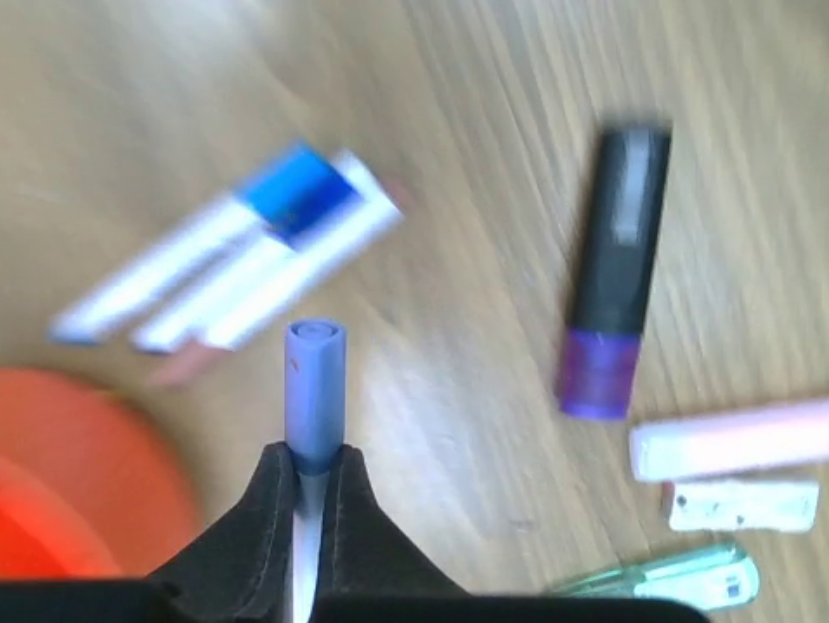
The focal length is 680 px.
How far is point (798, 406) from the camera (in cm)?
25.4
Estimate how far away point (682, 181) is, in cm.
24.2
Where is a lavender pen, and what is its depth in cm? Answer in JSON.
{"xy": [314, 342], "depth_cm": 12.4}
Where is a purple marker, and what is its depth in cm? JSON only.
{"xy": [630, 177], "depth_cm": 23.0}
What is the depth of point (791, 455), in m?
0.25
